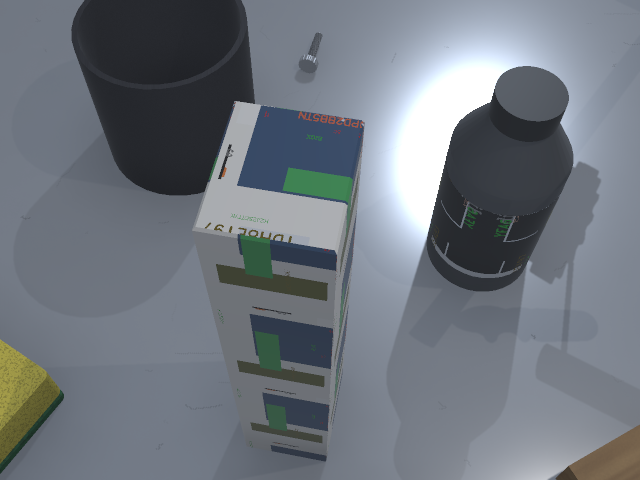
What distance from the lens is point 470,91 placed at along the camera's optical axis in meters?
0.48

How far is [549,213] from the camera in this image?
1.167 ft

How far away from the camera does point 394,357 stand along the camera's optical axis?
383 mm

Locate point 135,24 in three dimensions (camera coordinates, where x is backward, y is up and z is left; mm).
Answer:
(-426, 120, 102)

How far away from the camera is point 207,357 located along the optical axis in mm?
383

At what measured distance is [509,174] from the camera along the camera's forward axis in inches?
12.82

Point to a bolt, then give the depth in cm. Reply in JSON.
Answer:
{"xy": [310, 59], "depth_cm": 47.4}

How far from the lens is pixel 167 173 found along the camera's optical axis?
16.36 inches

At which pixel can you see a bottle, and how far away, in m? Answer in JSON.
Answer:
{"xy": [501, 181], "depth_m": 0.328}

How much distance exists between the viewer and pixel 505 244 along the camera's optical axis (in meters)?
0.36

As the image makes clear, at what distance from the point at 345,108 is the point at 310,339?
0.833 feet

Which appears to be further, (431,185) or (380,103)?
(380,103)

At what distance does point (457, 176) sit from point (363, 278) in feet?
0.29

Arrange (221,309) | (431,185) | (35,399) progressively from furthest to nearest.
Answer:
(431,185) > (35,399) > (221,309)

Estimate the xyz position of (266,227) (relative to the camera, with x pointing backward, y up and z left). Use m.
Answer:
(-0.196, 0.003, 0.014)

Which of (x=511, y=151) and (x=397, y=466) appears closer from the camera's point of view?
(x=511, y=151)

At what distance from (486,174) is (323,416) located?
12.4 centimetres

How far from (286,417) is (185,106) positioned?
0.16 metres

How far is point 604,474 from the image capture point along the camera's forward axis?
333mm
